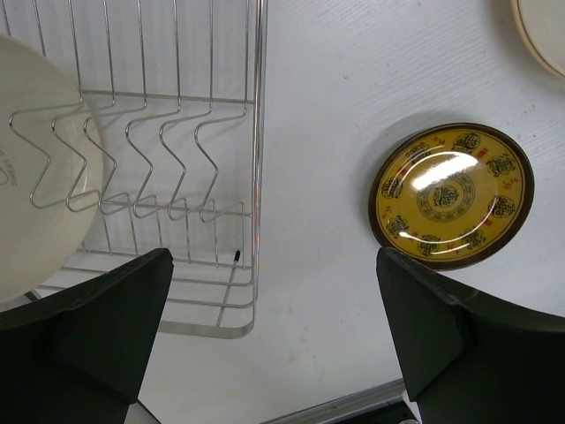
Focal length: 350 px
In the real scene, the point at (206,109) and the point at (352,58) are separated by 14 centimetres, point to point.
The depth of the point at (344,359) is 44 centimetres.
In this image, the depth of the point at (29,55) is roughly 28 centimetres.
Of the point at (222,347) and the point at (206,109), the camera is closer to the point at (206,109).
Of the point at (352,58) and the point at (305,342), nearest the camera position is the point at (352,58).
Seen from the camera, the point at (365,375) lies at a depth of 45 centimetres.
